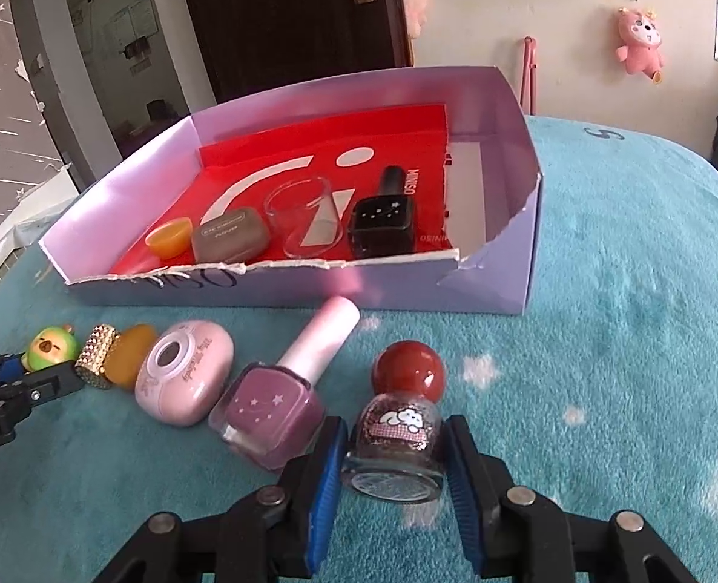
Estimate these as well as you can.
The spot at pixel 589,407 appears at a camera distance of 0.113 metres.
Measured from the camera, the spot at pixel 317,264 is 0.141 metres away.
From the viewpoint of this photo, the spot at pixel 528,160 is 0.131 metres away.
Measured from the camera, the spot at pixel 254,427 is 0.118 metres away.
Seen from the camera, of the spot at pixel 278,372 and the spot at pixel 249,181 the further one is the spot at pixel 249,181.
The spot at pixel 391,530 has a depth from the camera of 0.100 metres.
